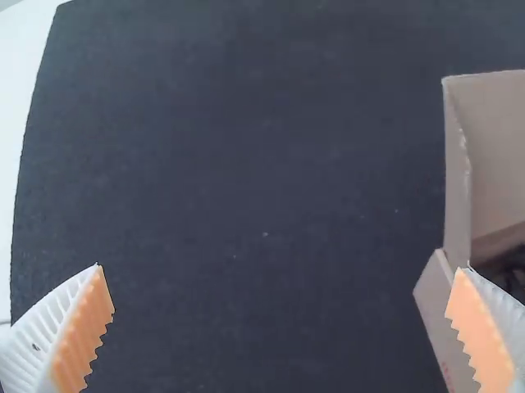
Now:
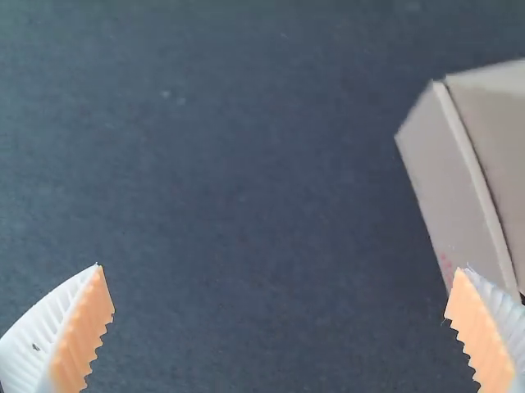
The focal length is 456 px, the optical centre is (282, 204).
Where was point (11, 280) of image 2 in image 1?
[117, 341]
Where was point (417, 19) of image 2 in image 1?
[438, 192]
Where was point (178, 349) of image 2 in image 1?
out of view
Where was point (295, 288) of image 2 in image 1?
[341, 369]
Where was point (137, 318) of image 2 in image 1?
[223, 380]
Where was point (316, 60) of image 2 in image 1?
[367, 220]
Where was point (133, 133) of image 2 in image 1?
[235, 255]
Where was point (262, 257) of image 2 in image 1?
[321, 347]
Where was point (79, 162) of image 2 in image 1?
[191, 268]
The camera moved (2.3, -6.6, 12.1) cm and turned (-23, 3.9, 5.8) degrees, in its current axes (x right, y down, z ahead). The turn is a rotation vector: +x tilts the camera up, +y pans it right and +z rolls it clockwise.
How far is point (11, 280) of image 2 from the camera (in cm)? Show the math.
Same point in image 1: (117, 341)
Lens distortion: too large to triangulate
Depth by eye ≈ 26.5 cm
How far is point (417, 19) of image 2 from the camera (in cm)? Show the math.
Same point in image 1: (438, 192)
Lens distortion: too large to triangulate
Depth by eye ≈ 29.0 cm
